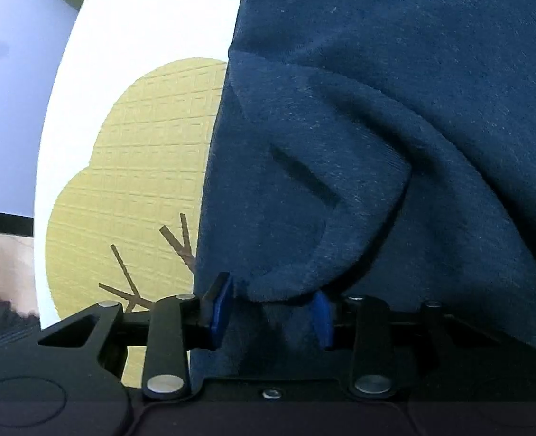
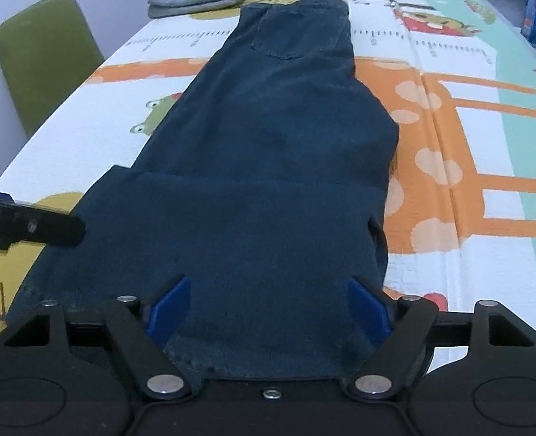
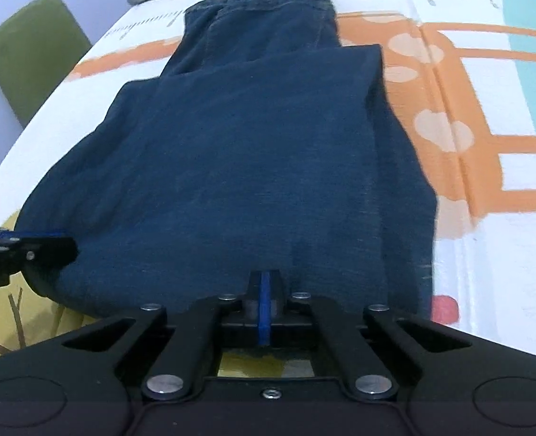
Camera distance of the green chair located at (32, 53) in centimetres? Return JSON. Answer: {"estimate_cm": 104.5}
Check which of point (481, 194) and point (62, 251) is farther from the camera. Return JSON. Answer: {"estimate": "point (481, 194)"}
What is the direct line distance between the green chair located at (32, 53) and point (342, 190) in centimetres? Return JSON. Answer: {"estimate_cm": 140.5}
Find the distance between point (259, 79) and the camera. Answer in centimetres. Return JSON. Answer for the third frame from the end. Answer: {"estimate_cm": 13.8}
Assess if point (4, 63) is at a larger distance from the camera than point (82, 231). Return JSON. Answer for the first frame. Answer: {"estimate": true}
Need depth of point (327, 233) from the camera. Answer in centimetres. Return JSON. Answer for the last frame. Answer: {"estimate_cm": 17.5}
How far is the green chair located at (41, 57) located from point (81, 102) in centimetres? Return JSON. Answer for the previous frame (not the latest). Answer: {"estimate_cm": 86.3}
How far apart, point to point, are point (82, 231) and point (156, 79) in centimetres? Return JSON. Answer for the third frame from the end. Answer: {"estimate_cm": 12.9}
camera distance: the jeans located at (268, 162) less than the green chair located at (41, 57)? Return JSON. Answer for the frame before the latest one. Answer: {"estimate": true}
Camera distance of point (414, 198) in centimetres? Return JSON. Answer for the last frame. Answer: {"estimate_cm": 18.6}
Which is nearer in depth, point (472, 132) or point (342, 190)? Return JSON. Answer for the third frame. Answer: {"estimate": "point (342, 190)"}
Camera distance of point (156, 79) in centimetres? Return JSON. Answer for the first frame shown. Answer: {"estimate_cm": 22.5}
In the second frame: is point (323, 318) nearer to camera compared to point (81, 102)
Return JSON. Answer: {"estimate": true}
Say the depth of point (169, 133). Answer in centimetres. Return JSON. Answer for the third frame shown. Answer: {"estimate_cm": 28.9}
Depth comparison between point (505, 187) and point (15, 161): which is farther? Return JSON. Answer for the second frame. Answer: {"estimate": "point (15, 161)"}
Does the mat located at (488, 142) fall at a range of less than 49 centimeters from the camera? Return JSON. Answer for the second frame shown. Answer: {"estimate": true}
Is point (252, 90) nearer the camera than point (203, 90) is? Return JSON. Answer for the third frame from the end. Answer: {"estimate": true}
